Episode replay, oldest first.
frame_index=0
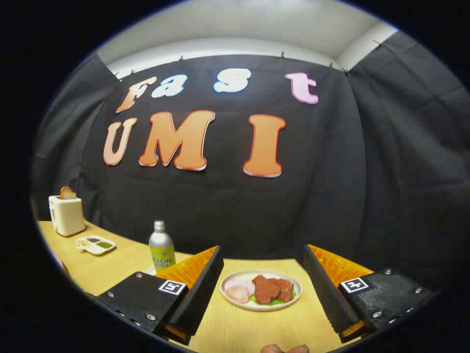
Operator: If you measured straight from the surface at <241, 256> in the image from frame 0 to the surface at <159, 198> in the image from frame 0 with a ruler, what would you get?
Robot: Around 44.1 cm, point to point.
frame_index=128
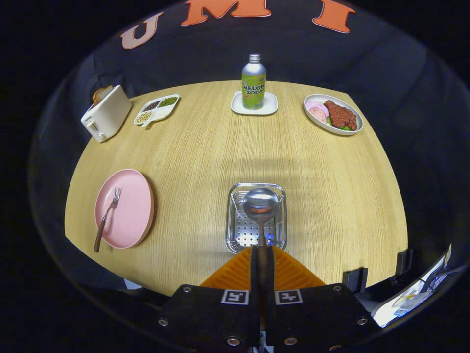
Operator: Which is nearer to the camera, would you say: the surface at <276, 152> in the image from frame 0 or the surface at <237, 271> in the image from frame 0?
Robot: Going with the surface at <237, 271> in the image from frame 0.
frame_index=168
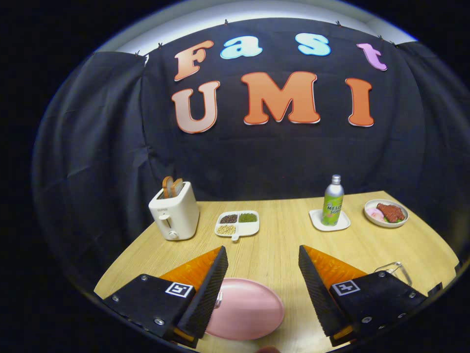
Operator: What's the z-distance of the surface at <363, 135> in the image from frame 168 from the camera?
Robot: Close to 56.7 cm.
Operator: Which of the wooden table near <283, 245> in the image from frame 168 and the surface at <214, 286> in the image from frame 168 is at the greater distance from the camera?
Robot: The wooden table near <283, 245> in the image from frame 168.
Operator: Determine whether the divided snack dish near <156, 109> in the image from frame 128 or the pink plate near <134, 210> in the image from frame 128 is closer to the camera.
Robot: Looks like the pink plate.
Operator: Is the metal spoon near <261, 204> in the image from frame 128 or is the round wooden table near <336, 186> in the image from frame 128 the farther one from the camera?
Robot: The round wooden table, I'd say.
